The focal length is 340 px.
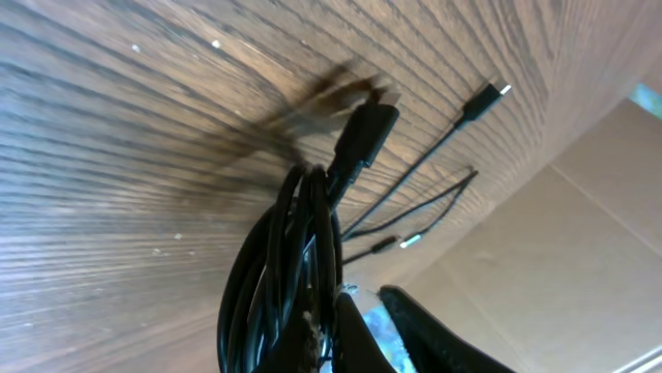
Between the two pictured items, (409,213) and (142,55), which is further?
(409,213)

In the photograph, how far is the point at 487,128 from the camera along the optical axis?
0.295 metres

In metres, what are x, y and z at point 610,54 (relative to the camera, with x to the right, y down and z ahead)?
(0.297, -0.141, 0.355)

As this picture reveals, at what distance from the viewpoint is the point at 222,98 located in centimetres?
10.3

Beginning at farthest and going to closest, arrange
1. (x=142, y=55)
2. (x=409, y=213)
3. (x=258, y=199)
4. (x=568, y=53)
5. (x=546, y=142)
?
1. (x=546, y=142)
2. (x=409, y=213)
3. (x=568, y=53)
4. (x=258, y=199)
5. (x=142, y=55)

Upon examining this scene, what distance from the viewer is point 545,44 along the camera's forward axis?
0.739 ft

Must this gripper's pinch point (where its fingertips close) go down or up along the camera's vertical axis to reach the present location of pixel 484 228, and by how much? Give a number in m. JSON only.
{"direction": "down", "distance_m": 0.075}

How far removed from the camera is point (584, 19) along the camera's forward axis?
0.234 meters

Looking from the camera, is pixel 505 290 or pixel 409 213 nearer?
pixel 409 213

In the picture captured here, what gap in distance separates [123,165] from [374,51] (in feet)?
0.313

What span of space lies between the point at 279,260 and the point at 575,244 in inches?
35.53

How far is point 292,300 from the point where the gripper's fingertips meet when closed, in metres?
0.017

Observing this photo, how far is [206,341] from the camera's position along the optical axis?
0.906ft

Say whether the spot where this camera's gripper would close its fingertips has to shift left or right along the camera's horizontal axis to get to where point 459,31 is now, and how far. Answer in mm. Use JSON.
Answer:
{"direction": "right", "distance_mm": 59}

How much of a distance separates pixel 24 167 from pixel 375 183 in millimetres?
185

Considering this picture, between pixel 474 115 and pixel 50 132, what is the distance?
0.748ft

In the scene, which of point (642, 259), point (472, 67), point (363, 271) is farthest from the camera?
point (642, 259)

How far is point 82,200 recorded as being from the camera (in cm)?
10.0

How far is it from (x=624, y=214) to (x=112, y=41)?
0.970m

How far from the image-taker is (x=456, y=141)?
267 mm

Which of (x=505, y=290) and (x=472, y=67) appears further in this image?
(x=505, y=290)

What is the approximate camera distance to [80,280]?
127 mm

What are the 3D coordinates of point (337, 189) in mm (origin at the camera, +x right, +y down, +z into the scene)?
(2, 1, 127)

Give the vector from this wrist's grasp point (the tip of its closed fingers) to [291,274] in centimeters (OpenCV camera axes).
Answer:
(-1.2, -0.6, 1.3)

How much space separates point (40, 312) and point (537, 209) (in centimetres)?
93.4

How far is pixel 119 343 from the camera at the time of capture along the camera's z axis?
0.186 m

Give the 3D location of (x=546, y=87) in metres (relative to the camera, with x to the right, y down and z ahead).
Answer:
(0.198, -0.092, 0.308)
